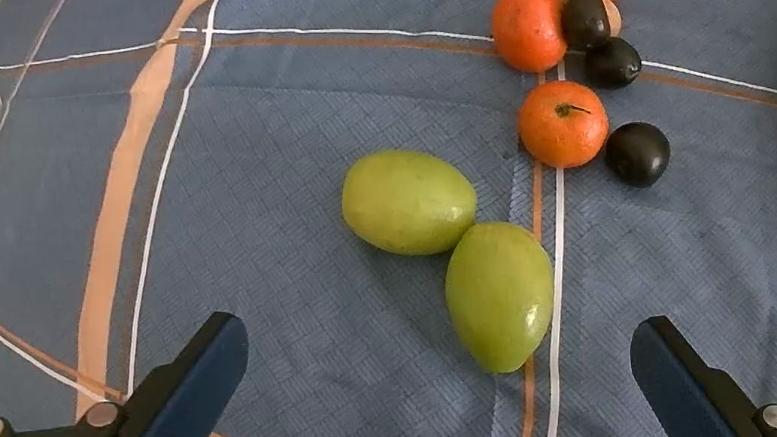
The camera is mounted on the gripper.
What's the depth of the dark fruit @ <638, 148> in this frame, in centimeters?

The camera sees the dark fruit @ <638, 148> at a depth of 17.4 centimeters.

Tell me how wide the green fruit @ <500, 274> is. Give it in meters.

The green fruit @ <500, 274> is approximately 0.037 meters in width.

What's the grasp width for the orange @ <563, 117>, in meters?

In reality, the orange @ <563, 117> is 0.037 meters wide.

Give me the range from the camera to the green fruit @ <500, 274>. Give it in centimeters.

Looking through the camera, the green fruit @ <500, 274> is about 15.1 centimeters away.

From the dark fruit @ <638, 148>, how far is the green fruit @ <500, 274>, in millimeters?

The distance of the dark fruit @ <638, 148> from the green fruit @ <500, 274> is about 78 millimeters.

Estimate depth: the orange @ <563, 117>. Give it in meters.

Along the camera's viewing axis, the orange @ <563, 117> is 0.173 meters out.

